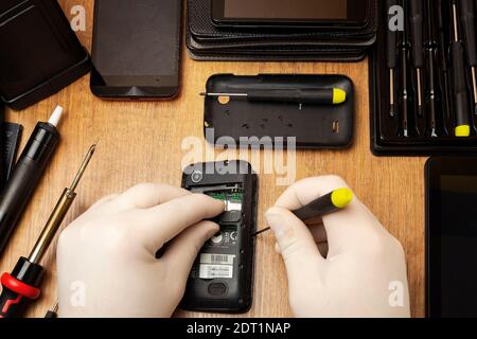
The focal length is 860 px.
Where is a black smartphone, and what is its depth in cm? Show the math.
Pixel: (228, 245)
Edges: (221, 311), (228, 161)
Apparent size = √((228 - 221)² + (311 - 161)²) = 150 px
Physical size ≈ 12.1 cm
Distance from the camera = focal length · physical size / apparent size = 860 · 12.1 / 150 = 69.4 cm
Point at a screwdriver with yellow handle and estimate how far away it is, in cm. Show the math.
Pixel: (290, 95)
Edges: (200, 94), (346, 96)
Apparent size = √((346 - 200)² + (96 - 94)²) = 146 px
Physical size ≈ 12.1 cm
Distance from the camera = focal length · physical size / apparent size = 860 · 12.1 / 146 = 71.3 cm
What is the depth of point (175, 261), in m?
0.669
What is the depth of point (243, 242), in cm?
68.9
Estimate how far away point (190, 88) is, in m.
0.732
